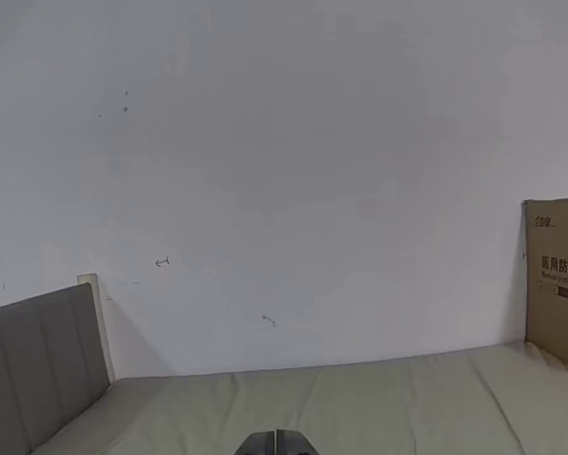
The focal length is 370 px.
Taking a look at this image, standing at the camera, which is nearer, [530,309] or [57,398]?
[57,398]

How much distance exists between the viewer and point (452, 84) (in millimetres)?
1139

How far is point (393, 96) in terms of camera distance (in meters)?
1.149

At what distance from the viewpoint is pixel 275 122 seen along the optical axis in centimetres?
116.1

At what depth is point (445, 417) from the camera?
69.5 cm

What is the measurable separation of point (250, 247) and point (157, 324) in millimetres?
411

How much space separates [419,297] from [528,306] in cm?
43.4

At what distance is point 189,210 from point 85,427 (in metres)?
0.721

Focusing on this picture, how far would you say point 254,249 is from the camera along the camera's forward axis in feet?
3.787

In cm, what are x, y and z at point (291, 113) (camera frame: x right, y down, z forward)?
(2.5, -36.8, 116.0)

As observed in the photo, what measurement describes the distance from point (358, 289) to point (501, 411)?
1.896ft

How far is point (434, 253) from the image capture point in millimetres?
1138

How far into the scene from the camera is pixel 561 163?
110.9 cm

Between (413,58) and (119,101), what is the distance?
101.3cm

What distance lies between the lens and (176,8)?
1.183 m

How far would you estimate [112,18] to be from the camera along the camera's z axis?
1194 mm

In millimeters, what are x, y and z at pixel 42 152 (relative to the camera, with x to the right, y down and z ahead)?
(-896, -313, 1187)

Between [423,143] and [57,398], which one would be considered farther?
[423,143]

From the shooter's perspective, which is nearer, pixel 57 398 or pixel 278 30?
pixel 57 398

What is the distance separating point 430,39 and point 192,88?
32.86 inches

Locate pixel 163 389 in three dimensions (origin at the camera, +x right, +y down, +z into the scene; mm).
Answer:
(-375, 490, 1020)
